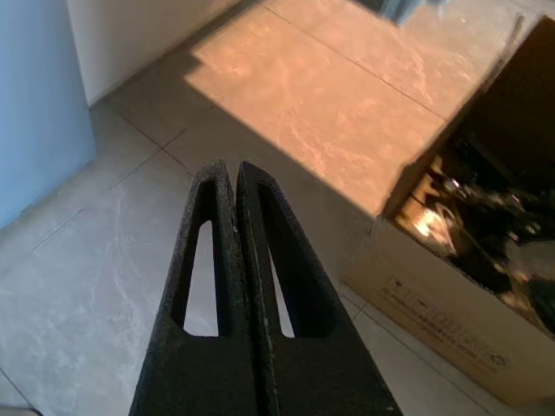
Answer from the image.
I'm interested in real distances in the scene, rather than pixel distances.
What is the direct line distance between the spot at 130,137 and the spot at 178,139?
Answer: ~121 millimeters
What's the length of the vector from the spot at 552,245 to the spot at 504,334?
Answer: ~197 millimeters
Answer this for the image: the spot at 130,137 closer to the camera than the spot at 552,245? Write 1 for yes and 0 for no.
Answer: 0
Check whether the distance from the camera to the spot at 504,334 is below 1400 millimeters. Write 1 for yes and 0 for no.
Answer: 1
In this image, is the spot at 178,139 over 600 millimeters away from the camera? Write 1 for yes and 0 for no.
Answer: 1
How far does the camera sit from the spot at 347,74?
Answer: ~1477 millimeters
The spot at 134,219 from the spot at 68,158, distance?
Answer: ~203 millimeters
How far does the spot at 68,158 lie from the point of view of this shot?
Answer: ~1098 millimeters
